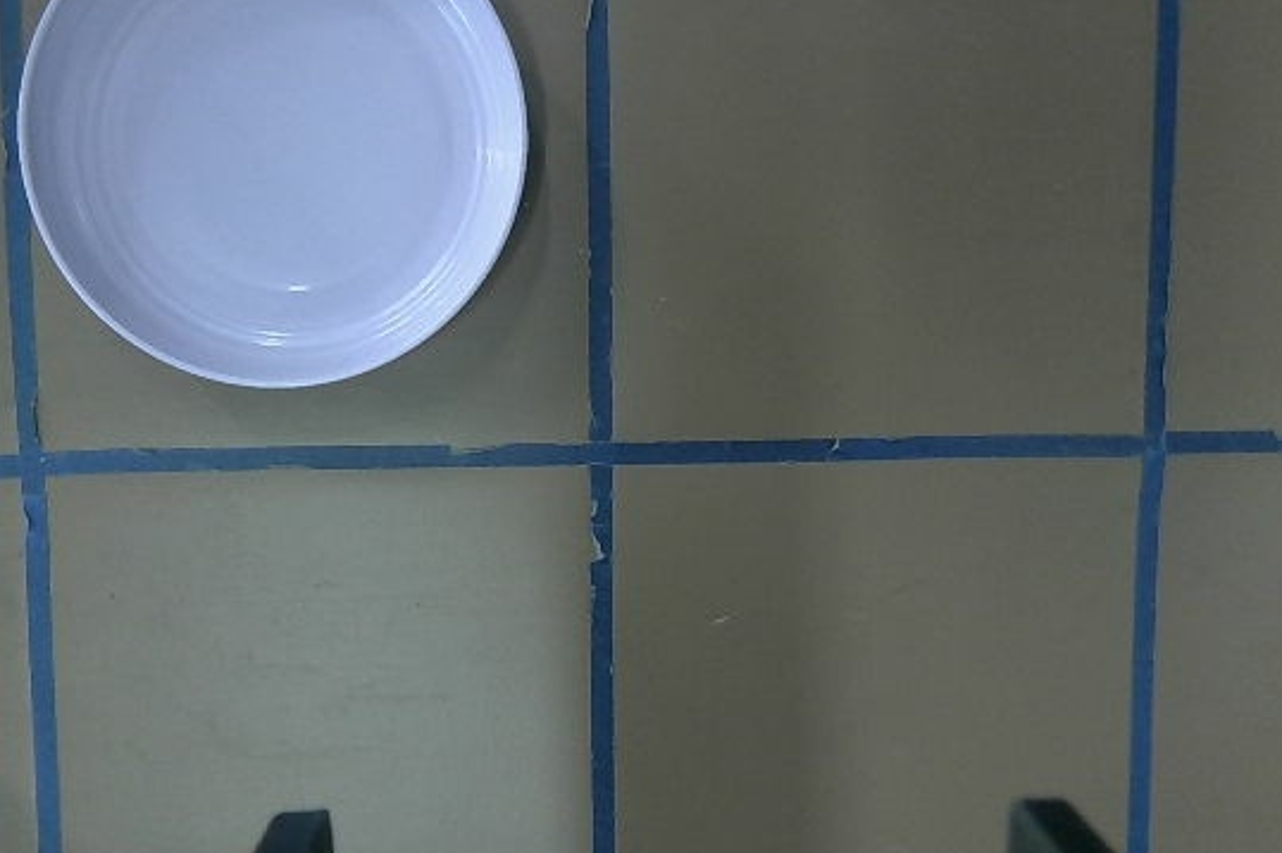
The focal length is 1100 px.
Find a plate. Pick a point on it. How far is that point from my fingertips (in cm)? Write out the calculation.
Where the fingertips would meet: pixel (663, 830), depth ≈ 16.0 cm
Plate: pixel (272, 134), depth ≈ 46.4 cm
Ahead = object depth − fingertip depth = 46.4 − 16.0 = 30.4 cm
Right of the fingertips ≈ -14.2 cm
Down from the fingertips ≈ -18.3 cm
Total distance = √(ahead² + right² + down²) = √(30.4² + (-14.2)² + (-18.3)²) = 38.2 cm
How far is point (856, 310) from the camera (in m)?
0.48
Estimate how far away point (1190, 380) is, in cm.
48.4
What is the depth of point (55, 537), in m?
0.48
